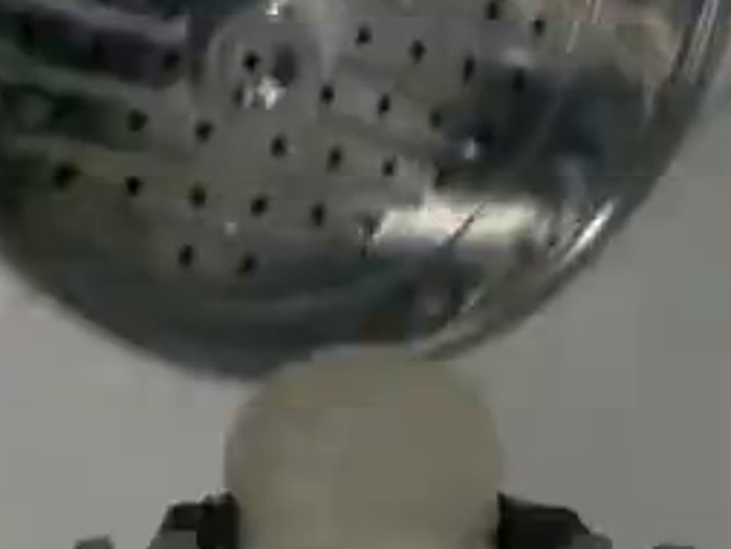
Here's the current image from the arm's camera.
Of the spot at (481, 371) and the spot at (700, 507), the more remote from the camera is the spot at (700, 507).
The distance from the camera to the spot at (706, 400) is 73 centimetres.
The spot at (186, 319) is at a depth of 32 centimetres.
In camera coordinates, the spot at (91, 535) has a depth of 53 centimetres.
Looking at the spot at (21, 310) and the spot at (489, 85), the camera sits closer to the spot at (489, 85).
